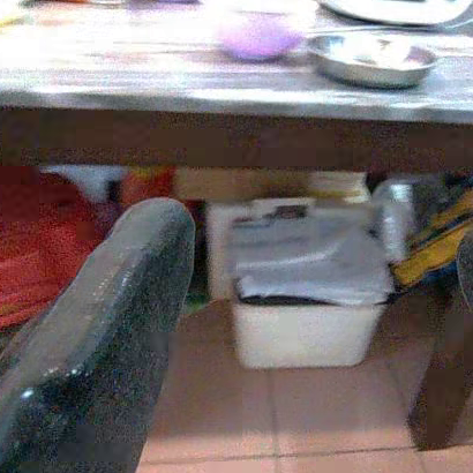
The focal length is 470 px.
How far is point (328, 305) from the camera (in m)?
0.93
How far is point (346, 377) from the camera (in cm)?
103.6
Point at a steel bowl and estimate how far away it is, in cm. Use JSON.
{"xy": [373, 52], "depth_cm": 58.8}
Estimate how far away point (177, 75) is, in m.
0.49
